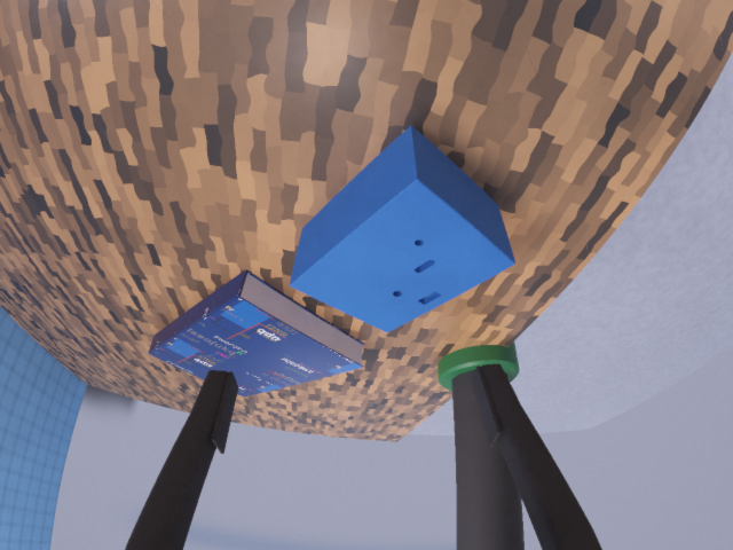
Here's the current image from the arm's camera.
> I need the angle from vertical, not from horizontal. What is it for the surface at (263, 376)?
90 degrees
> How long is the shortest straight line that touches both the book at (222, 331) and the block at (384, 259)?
66 mm
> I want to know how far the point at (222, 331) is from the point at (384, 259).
184 mm
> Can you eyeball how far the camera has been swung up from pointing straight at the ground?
52 degrees
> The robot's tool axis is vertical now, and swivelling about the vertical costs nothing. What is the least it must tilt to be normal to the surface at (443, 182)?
90 degrees
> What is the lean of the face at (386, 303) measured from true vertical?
90 degrees
